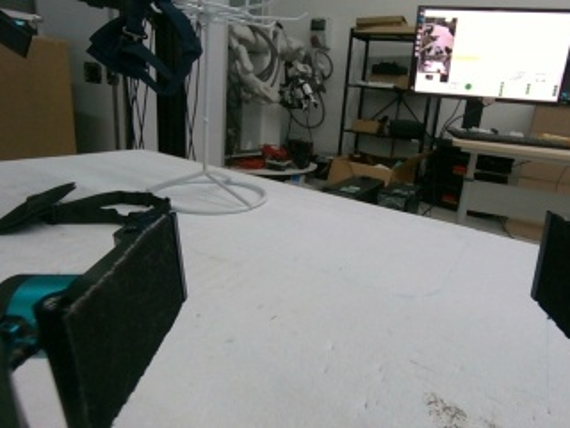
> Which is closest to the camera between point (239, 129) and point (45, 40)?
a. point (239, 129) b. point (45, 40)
b. point (45, 40)
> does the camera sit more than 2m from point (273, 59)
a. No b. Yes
b. Yes
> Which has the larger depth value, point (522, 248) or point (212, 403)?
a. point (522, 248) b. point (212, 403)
a. point (522, 248)
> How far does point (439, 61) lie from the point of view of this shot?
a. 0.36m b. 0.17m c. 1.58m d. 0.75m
c. 1.58m
